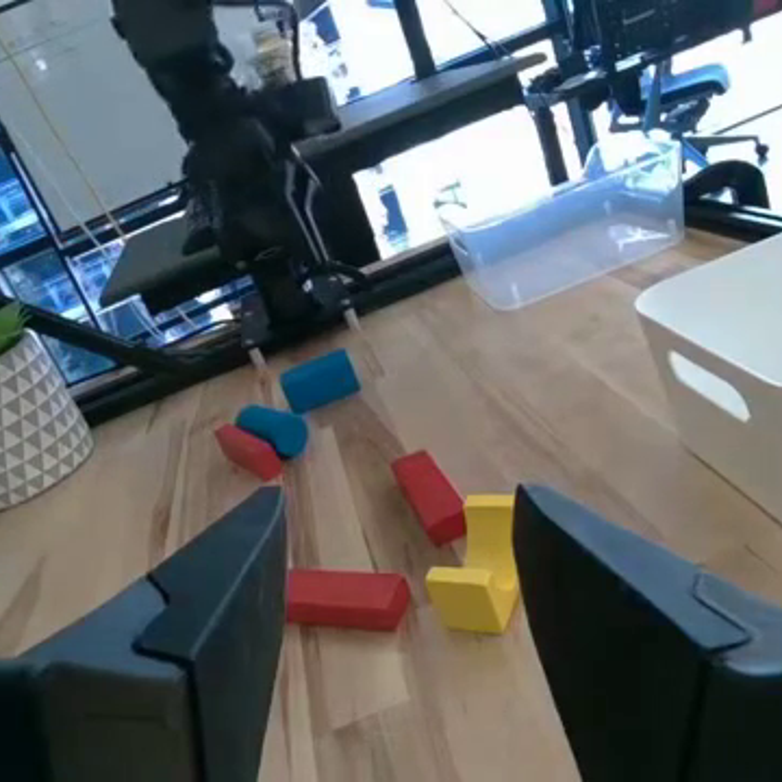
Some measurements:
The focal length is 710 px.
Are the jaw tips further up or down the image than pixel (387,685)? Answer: up
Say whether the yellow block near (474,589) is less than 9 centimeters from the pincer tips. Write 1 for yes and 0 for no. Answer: 0
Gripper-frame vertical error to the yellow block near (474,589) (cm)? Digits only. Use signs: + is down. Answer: 12.9
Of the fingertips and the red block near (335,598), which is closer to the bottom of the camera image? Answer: the red block near (335,598)
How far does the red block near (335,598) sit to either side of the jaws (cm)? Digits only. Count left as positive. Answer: 1.4
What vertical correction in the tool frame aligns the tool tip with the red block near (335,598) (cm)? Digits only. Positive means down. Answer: 16.1
